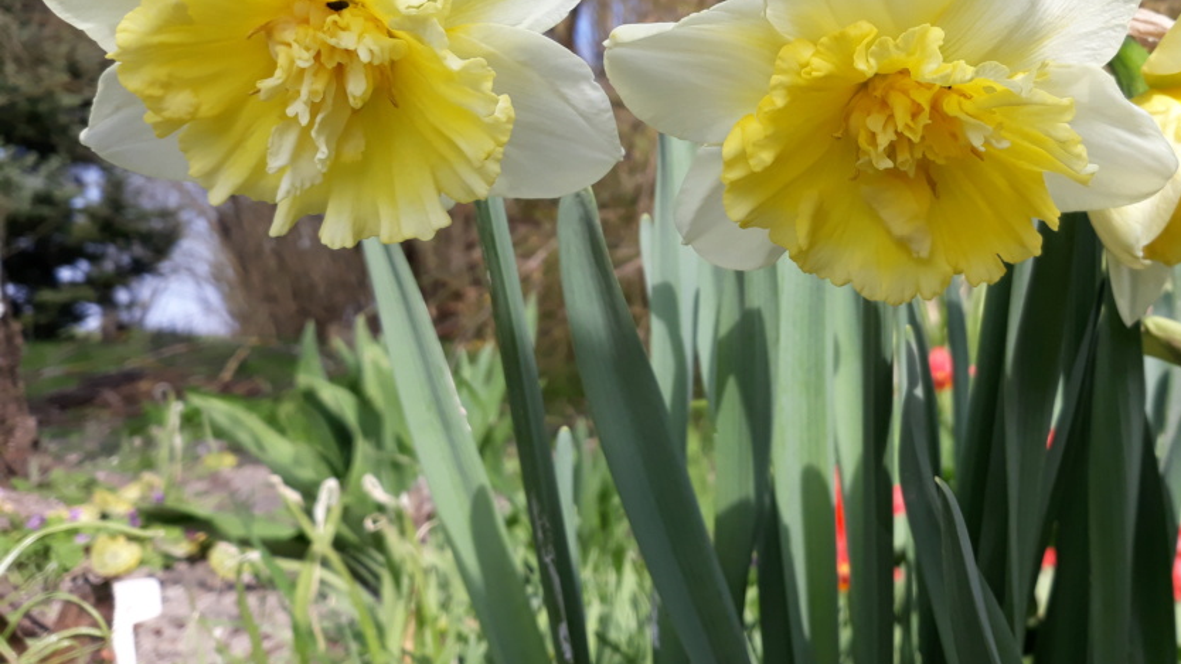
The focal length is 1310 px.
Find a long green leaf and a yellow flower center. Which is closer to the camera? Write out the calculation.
Long green leaf: at (1037, 395), depth ≈ 27.0 cm
Yellow flower center: at (309, 74), depth ≈ 22.1 cm
Compare the depths: 22.1 < 27.0
Closer to the camera: yellow flower center
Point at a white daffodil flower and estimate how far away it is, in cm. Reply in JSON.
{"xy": [337, 2], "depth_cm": 23.7}
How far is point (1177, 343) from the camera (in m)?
0.284
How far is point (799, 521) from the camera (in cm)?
32.9
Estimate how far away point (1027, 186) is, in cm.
22.7
